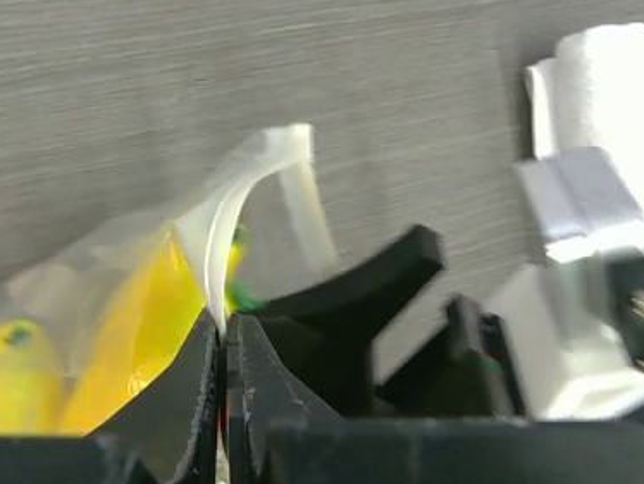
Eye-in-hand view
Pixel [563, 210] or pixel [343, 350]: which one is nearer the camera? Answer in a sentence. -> Of pixel [563, 210] and pixel [343, 350], the one in front from the camera's view is pixel [563, 210].
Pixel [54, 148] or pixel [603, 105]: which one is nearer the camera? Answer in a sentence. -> Of pixel [54, 148] and pixel [603, 105], the one in front from the camera's view is pixel [54, 148].
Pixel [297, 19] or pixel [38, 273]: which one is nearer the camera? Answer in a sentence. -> Of pixel [297, 19] and pixel [38, 273], the one in front from the camera's view is pixel [38, 273].
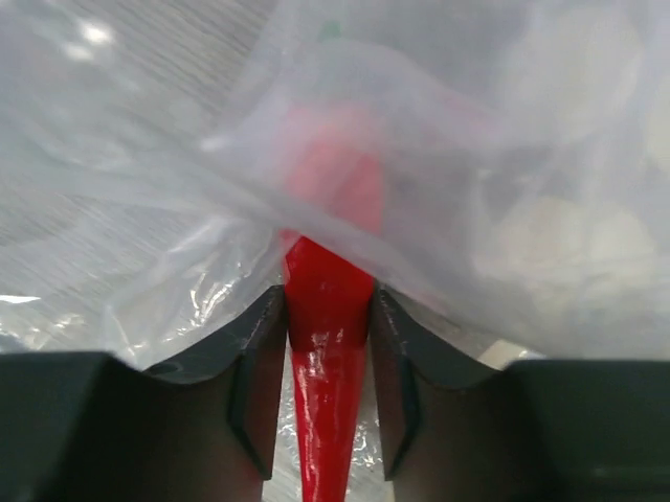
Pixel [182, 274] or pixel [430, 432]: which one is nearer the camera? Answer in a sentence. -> Of pixel [182, 274] and pixel [430, 432], the one in front from the camera's view is pixel [430, 432].
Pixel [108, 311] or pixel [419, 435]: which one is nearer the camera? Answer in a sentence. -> Of pixel [108, 311] and pixel [419, 435], the one in front from the camera's view is pixel [419, 435].
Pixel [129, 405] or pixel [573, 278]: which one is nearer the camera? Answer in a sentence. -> Of pixel [129, 405] and pixel [573, 278], the one in front from the camera's view is pixel [129, 405].
